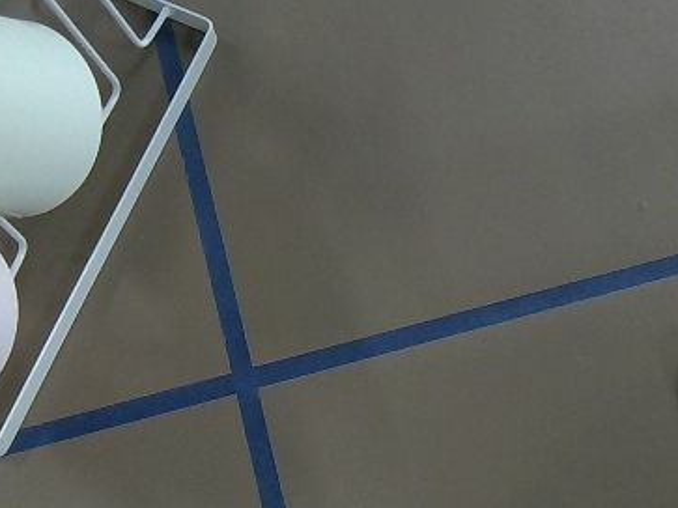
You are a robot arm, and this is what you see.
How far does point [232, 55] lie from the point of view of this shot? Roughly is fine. 448 millimeters
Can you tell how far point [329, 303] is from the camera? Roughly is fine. 412 millimeters
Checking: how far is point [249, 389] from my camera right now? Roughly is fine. 403 millimeters
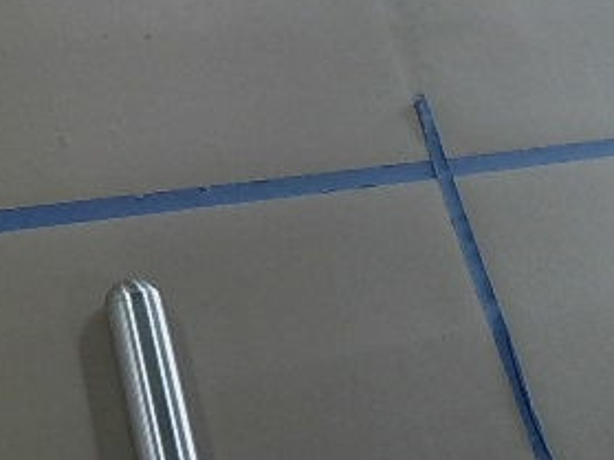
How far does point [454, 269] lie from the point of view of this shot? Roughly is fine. 510 millimeters
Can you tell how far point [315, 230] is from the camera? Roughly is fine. 479 millimeters
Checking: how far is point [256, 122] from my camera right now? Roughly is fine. 483 millimeters
